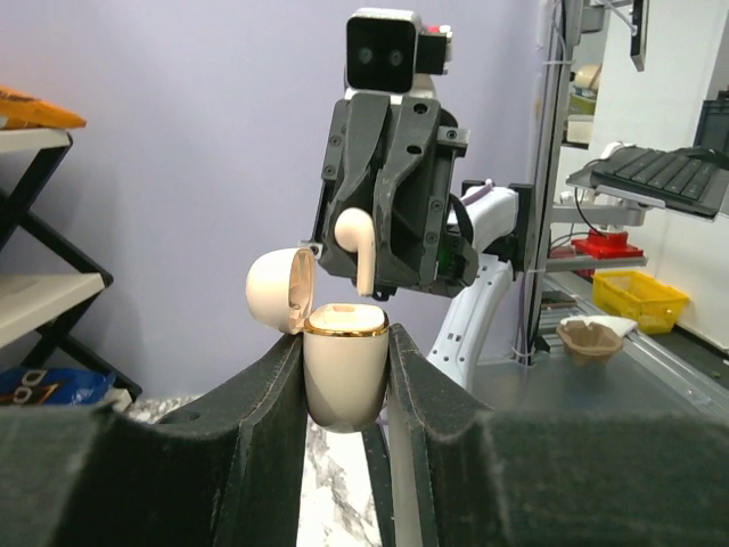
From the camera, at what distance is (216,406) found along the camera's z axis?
7.8cm

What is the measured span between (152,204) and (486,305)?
0.523m

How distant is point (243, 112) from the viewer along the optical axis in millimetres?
661

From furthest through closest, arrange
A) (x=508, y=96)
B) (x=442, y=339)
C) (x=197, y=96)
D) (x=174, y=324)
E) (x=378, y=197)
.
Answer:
1. (x=174, y=324)
2. (x=508, y=96)
3. (x=197, y=96)
4. (x=442, y=339)
5. (x=378, y=197)

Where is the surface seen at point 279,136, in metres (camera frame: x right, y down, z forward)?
(-0.134, -0.218, 0.680)

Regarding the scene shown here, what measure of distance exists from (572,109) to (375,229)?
339.5cm

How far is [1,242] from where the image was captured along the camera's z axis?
2.147ft

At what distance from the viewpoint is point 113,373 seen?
0.688 metres

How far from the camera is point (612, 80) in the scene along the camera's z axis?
2.695 metres

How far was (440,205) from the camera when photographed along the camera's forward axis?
24.3 cm

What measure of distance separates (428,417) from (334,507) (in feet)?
0.072

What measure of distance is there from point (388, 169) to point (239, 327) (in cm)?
63.1

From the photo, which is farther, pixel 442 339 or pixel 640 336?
pixel 640 336

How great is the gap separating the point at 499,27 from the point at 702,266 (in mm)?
2147

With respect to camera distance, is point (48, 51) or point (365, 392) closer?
point (365, 392)

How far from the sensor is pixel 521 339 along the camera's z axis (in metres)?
0.820

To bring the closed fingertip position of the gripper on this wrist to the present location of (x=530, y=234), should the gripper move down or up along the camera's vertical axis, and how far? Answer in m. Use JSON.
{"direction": "up", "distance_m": 0.078}

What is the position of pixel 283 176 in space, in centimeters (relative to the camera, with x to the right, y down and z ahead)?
(-13.3, -16.1, 70.0)

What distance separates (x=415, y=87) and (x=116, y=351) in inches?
28.20

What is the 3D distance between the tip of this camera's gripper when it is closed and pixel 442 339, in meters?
0.406

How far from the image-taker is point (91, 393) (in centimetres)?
63.2

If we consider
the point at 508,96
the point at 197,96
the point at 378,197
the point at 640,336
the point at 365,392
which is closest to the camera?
the point at 365,392

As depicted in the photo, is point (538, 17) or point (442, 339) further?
point (538, 17)

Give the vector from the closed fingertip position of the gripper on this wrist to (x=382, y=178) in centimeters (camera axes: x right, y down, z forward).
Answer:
(1.3, -6.3, 4.8)

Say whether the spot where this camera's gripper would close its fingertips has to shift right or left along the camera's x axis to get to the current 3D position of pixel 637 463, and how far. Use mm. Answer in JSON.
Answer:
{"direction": "right", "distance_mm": 27}

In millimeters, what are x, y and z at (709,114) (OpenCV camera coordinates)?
(1620, -779, 2093)

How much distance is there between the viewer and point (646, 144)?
8.131ft
